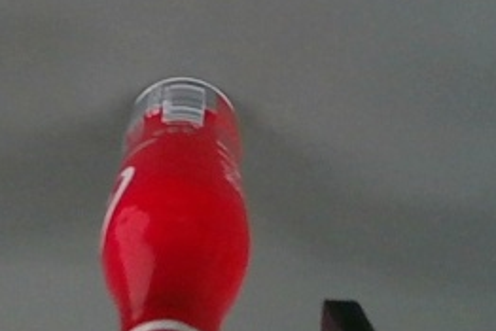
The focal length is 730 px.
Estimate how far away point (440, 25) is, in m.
0.34
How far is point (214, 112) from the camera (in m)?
0.33
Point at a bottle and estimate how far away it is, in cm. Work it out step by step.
Location: (175, 273)
Opposite edges: (103, 268), (247, 268)
Size in the image = 247 - 103 = 144 px
True size ≈ 4.8 cm
Depth = focal length × true size / size in the image = 730 × 4.8 / 144 = 24.3 cm
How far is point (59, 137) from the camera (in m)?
0.36
